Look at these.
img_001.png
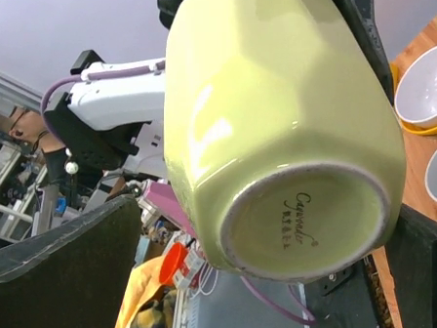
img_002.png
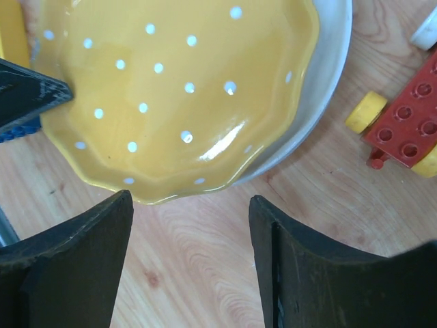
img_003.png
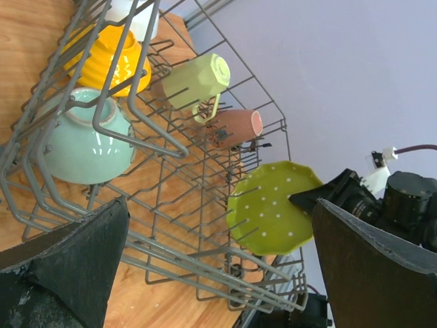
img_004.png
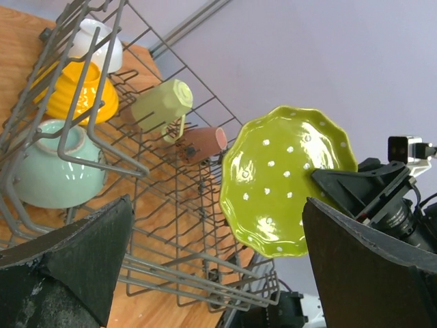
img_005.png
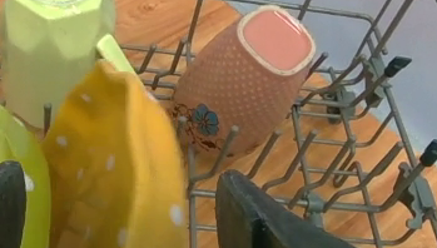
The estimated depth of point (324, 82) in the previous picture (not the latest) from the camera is 807 mm.
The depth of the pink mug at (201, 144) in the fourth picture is 666 mm.
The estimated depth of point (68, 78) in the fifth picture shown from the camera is 340 mm.
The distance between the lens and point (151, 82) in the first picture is 429 mm.
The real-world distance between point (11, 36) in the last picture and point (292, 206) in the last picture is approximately 232 mm.
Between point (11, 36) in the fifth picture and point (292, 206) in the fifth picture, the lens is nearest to point (11, 36) in the fifth picture.
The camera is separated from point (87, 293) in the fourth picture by 97 mm.
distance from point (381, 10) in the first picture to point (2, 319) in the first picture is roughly 783 mm
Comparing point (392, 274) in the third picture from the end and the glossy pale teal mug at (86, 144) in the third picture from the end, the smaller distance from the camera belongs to point (392, 274) in the third picture from the end.
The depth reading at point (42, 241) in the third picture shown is 92 mm.
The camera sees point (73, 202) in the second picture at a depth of 287 mm.
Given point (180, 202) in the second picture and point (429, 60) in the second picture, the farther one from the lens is point (180, 202) in the second picture.
